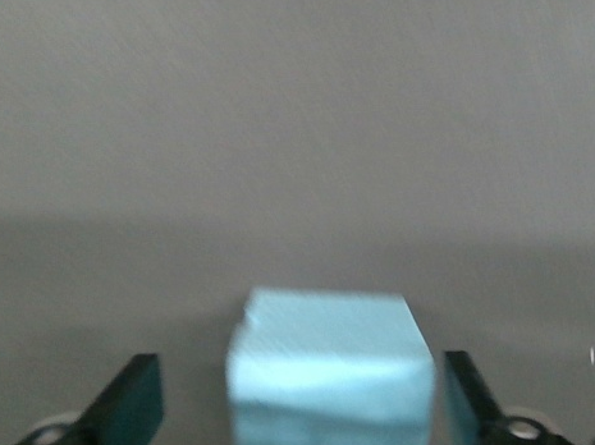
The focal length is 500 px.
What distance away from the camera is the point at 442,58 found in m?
0.172

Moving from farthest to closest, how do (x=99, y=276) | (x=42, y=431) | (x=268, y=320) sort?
(x=99, y=276) > (x=268, y=320) > (x=42, y=431)

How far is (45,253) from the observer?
193 millimetres

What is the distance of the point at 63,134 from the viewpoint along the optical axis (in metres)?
0.185

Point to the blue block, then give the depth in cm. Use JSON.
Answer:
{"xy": [329, 391], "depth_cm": 14.5}

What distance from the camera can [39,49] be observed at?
0.181 metres

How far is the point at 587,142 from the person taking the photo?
0.568ft

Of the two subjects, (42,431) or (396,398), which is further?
(396,398)

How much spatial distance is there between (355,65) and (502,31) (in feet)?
0.178

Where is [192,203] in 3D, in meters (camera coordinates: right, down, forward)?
(-0.038, -0.007, 0.187)

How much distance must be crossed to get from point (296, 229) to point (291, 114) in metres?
0.042

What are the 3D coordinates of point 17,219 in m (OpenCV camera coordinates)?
(-0.104, -0.001, 0.192)

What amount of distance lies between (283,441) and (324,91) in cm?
11.6

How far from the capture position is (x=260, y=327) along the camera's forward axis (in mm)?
163

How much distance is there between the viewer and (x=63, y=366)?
0.200 meters

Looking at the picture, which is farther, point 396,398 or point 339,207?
point 339,207

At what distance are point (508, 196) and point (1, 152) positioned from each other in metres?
0.187

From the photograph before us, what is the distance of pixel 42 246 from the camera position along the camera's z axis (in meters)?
0.193
